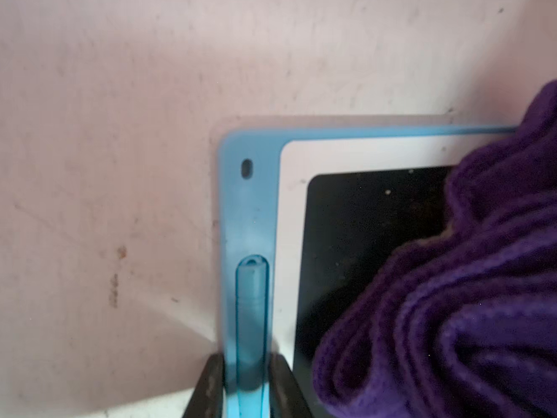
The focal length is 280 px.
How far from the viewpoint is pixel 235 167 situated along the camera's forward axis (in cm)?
7.3

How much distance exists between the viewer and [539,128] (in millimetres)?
83

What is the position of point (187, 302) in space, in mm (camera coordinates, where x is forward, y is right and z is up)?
(81, -28, -26)

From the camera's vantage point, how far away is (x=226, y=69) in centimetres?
6.5

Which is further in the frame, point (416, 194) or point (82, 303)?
point (416, 194)

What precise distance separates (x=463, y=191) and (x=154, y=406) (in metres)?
0.115

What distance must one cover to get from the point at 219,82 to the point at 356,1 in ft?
0.124

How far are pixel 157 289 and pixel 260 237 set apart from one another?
32mm

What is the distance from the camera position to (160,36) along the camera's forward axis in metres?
0.058

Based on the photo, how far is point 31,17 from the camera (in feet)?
0.160

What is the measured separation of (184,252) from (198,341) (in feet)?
0.098

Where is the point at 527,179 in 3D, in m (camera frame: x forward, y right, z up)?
(0.084, 0.065, 0.007)

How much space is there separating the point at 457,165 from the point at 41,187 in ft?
0.366

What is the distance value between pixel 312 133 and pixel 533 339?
71mm

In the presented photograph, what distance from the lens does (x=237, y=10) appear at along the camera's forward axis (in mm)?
62

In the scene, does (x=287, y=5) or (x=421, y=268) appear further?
(x=421, y=268)

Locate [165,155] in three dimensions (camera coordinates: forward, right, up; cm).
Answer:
(6.6, -2.8, 1.2)

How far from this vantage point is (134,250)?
71 mm

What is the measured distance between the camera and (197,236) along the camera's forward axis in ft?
0.250

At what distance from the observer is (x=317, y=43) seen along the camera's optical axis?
71mm
